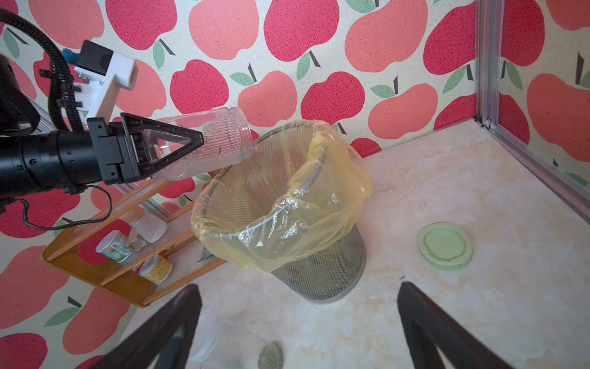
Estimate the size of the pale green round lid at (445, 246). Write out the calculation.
Actual size ≈ 8.4 cm
Opposite edges: (445, 223), (445, 270)
Apparent size = 270 - 223 = 47 px
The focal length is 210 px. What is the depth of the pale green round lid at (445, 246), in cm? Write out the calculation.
Depth = focal length · actual size / apparent size = 210 · 8.4 / 47 = 37.5 cm
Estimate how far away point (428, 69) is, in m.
0.536
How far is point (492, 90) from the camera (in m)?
0.528
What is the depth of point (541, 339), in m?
0.255
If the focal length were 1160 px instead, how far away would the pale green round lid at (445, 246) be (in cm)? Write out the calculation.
Depth = focal length · actual size / apparent size = 1160 · 8.4 / 47 = 207.3 cm
